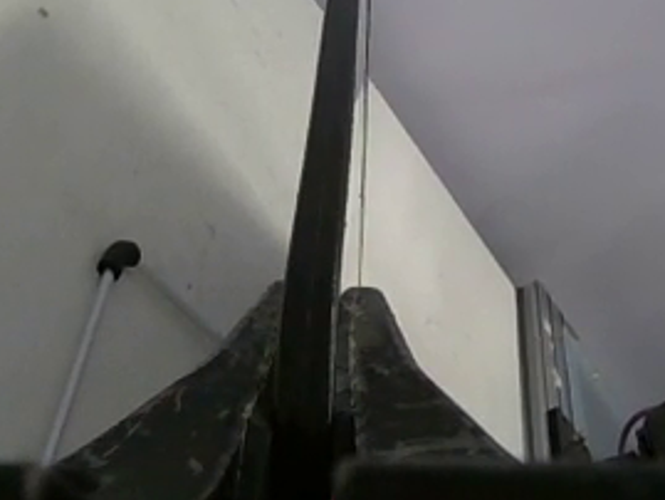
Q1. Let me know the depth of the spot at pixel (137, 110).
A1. 19.8 in

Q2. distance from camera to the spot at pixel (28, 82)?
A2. 17.1 in

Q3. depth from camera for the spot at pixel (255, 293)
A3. 20.7 in

